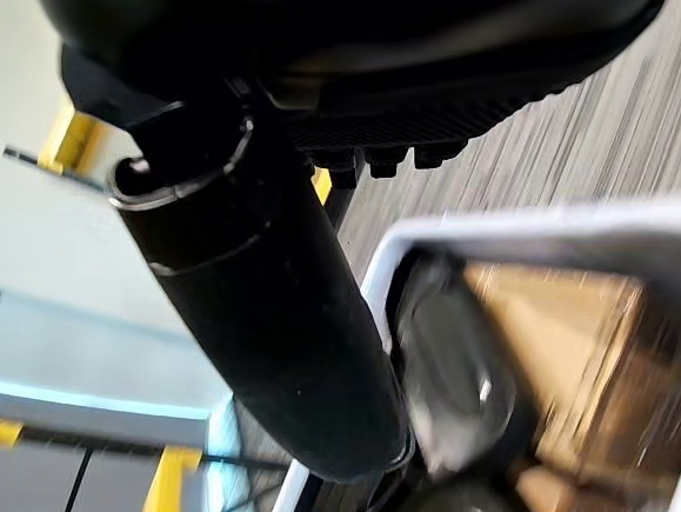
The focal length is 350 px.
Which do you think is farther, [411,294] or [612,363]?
[411,294]

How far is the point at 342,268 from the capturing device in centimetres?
6.9

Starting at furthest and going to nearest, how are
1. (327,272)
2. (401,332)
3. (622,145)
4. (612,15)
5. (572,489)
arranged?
(622,145)
(401,332)
(572,489)
(327,272)
(612,15)

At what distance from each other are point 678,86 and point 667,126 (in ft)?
0.301

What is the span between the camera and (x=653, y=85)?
2.492 feet

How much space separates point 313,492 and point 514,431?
0.298 meters

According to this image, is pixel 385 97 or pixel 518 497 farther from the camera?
pixel 518 497

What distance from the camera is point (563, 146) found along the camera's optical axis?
2.974 feet

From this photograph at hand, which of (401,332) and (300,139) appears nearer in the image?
(300,139)

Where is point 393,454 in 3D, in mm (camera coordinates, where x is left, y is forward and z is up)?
(-12, 77, -44)

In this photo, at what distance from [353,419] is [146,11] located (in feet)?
0.227

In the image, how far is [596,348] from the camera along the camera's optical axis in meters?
0.245

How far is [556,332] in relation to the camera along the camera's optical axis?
0.895ft

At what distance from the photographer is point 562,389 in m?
0.252

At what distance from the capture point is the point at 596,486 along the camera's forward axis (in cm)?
23.3

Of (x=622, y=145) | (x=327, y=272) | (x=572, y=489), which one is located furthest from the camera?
(x=622, y=145)

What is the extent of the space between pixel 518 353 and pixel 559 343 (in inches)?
1.32

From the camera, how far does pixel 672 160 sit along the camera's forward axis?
66.6cm

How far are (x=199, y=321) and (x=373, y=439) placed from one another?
42 mm

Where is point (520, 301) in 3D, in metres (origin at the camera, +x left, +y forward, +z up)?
(-0.160, 0.312, -0.041)

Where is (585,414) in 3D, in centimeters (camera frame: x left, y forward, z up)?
(-16.5, 23.3, -10.7)

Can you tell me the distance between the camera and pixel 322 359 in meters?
0.065

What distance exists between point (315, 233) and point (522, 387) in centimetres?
27.5
